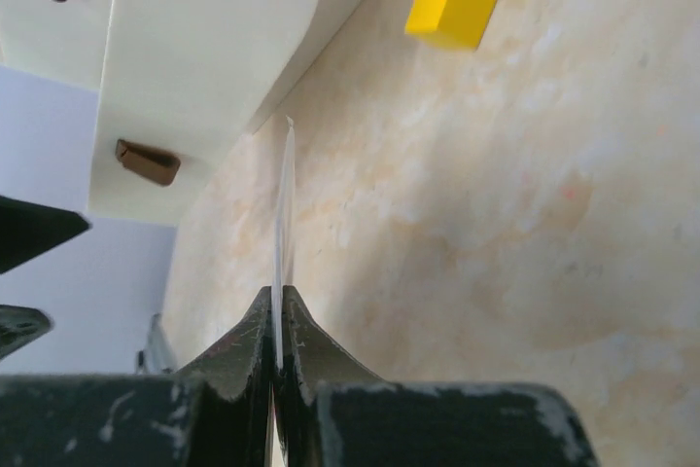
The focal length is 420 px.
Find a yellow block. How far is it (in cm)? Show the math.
Pixel: (452, 19)
Endpoints: (405, 24), (487, 24)
Apparent size = 487 − 405 = 82 px
Actual size ≈ 3.5 cm
Depth = focal length × actual size ÷ apparent size = 420 × 3.5 ÷ 82 = 17.9 cm
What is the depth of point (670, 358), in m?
0.11
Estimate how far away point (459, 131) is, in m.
0.19
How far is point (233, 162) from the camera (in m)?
0.51
